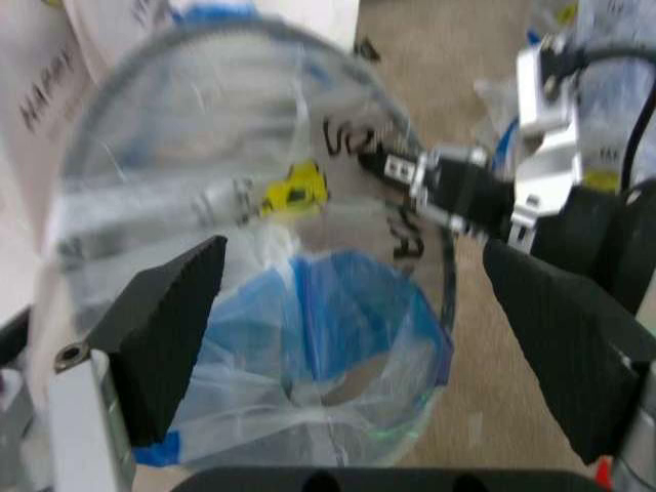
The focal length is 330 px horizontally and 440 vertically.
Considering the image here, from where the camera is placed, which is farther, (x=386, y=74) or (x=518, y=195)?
(x=386, y=74)

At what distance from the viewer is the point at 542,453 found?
50.4 cm

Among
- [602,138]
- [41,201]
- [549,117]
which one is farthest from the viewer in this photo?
[602,138]

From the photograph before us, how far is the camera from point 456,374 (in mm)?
543

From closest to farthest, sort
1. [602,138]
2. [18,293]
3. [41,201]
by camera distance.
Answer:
[41,201] → [18,293] → [602,138]

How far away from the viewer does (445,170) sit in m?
0.21

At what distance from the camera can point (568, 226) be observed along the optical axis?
180mm

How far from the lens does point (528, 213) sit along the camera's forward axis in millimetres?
191

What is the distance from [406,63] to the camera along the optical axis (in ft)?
2.76

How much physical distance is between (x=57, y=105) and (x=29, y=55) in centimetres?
3.5

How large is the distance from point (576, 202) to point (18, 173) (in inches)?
14.98

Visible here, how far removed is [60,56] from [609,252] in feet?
1.31

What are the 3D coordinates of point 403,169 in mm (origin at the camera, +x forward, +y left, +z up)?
(241, -56, 42)

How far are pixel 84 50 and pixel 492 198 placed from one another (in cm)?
33.0

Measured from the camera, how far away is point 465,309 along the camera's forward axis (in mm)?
588

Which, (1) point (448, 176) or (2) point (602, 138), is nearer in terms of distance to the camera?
(1) point (448, 176)

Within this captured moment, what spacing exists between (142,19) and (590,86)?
2.511ft

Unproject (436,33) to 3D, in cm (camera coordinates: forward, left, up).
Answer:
(89.9, -30.0, 43.5)

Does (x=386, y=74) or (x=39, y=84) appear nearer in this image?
(x=39, y=84)

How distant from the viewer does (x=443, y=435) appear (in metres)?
0.50

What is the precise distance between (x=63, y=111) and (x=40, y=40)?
44mm

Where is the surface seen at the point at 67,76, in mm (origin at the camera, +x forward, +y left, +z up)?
(284, 223, 110)

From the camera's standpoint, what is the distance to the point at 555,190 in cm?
18.7
